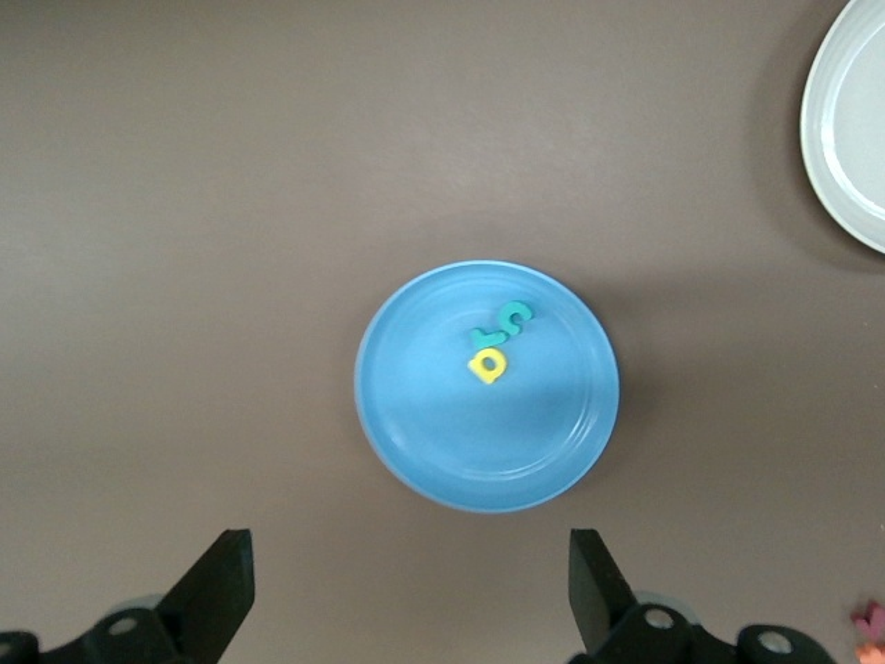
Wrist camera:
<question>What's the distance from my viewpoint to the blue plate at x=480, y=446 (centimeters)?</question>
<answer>Estimated at 42.5 cm.</answer>
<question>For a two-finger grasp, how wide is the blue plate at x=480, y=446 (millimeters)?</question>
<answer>It measures about 196 mm.</answer>
